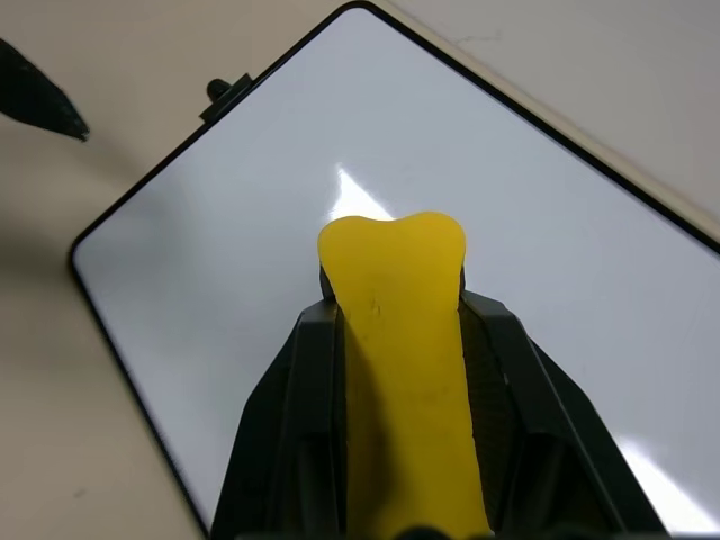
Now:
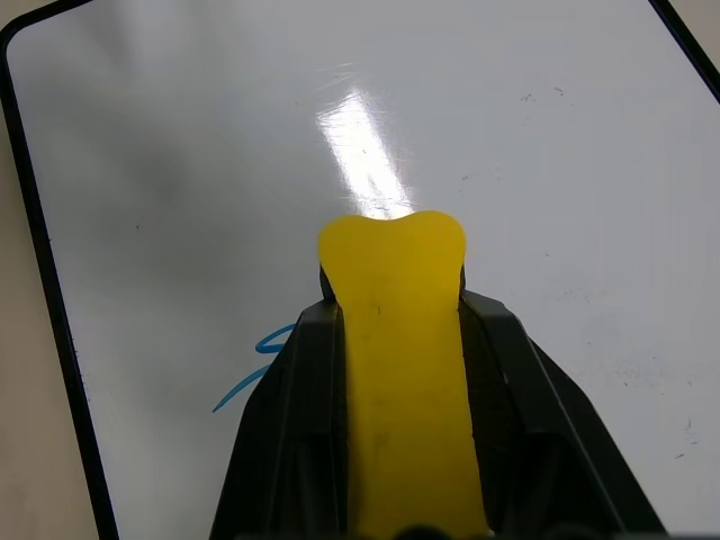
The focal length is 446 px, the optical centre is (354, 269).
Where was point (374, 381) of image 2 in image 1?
moved
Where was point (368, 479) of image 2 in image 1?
moved
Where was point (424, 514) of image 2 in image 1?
moved
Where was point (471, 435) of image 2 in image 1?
on the gripper
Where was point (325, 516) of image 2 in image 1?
on the gripper
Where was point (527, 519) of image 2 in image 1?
on the gripper
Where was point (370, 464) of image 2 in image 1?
moved
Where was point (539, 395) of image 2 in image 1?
on the gripper
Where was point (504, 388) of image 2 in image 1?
on the gripper
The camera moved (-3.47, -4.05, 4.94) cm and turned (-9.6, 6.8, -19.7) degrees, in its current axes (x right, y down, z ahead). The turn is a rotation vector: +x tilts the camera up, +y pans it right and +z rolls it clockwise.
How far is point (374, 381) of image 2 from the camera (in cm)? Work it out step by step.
In image 1: it moved, so can't triangulate
Depth by eye ≈ 8.3 cm
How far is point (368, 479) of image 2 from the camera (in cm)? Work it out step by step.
In image 1: it moved, so can't triangulate
Depth by eye ≈ 7.5 cm
